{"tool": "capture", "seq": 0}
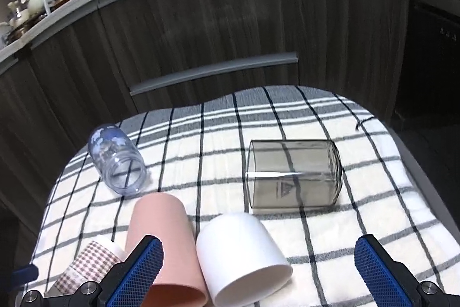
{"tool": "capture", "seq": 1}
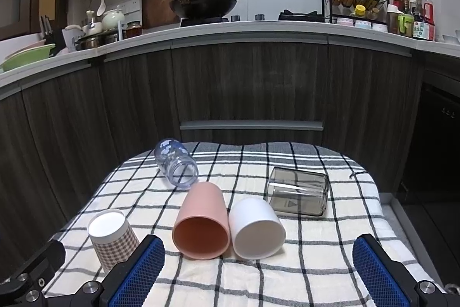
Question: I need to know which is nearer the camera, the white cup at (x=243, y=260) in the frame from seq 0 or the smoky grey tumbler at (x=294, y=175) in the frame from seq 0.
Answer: The white cup is the nearer one.

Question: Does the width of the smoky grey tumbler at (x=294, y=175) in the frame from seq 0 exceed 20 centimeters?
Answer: nope

